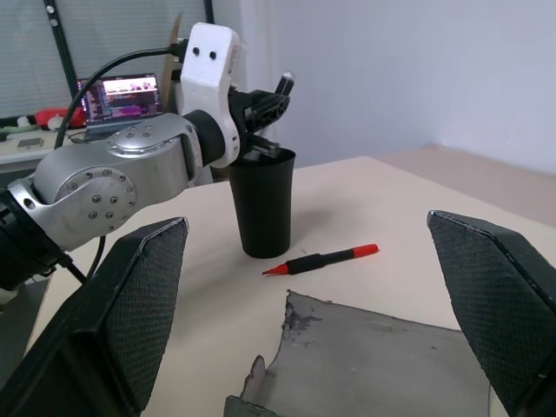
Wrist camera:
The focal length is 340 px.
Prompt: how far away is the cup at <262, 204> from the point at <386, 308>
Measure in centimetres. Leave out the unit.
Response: 15.9

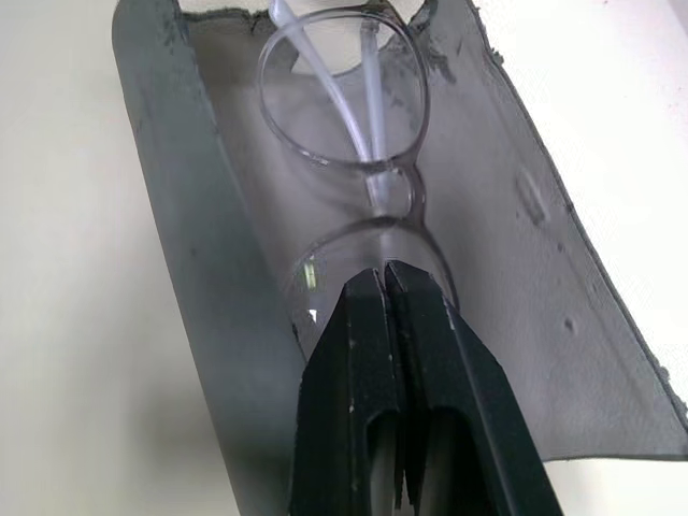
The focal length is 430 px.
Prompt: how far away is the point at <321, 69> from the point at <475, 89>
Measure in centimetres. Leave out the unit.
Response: 5.1

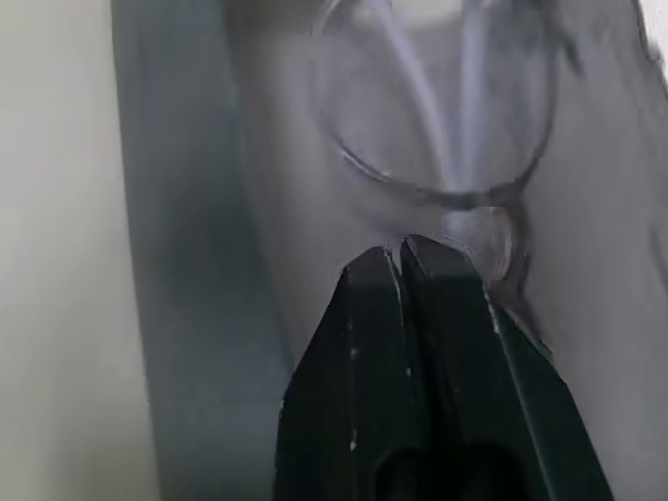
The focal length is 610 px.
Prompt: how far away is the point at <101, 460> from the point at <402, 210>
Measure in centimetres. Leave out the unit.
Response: 7.2

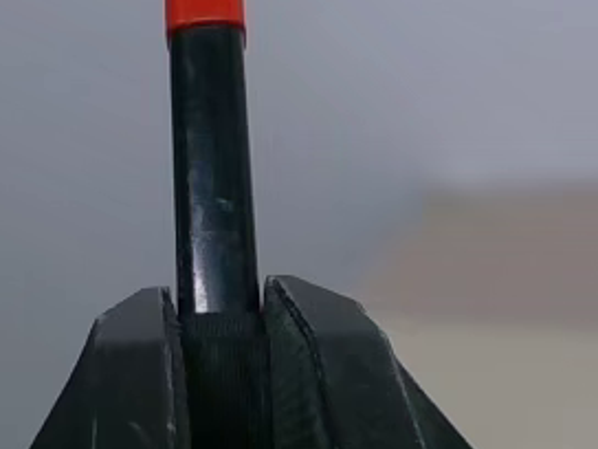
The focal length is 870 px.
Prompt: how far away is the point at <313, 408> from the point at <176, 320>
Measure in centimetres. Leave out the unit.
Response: 2.3

